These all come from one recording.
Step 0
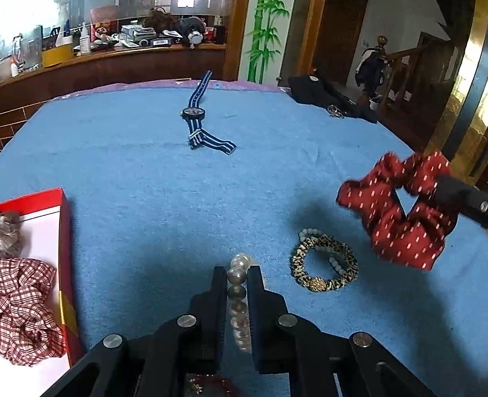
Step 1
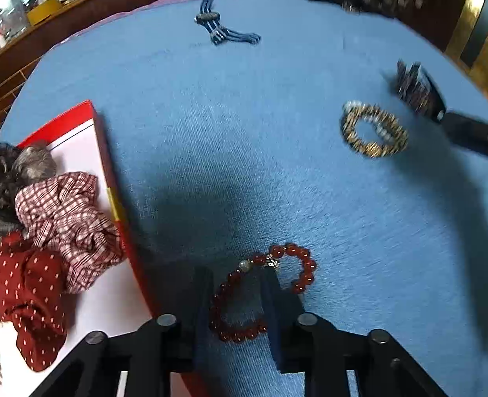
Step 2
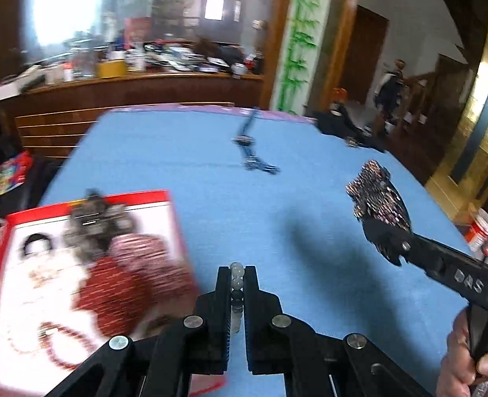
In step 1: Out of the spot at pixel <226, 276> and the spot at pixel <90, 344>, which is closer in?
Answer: The spot at pixel <90, 344>.
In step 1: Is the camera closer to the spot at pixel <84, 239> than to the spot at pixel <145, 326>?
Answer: No.
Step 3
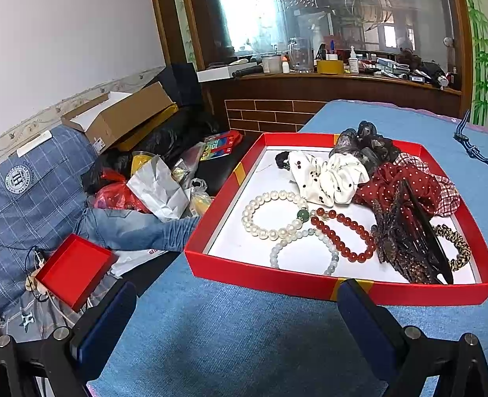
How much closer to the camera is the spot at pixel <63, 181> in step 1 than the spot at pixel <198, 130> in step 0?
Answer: 192 mm.
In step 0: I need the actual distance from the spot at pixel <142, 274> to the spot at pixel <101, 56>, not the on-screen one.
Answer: 674 mm.
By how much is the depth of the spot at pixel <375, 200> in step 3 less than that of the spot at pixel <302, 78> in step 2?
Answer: 748 mm.
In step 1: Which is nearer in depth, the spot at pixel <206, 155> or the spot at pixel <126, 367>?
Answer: The spot at pixel <126, 367>.
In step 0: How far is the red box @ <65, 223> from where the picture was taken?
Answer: 176 mm.
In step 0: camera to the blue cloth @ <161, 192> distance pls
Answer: 252 mm.
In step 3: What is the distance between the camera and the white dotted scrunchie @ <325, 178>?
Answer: 239 mm.
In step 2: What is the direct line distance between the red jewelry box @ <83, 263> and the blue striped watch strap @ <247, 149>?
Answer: 395 mm.
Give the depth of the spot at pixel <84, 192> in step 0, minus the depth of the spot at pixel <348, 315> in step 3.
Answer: 141 mm.
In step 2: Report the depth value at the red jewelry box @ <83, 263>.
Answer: 216 mm.
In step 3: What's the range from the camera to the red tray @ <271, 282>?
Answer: 167 mm.
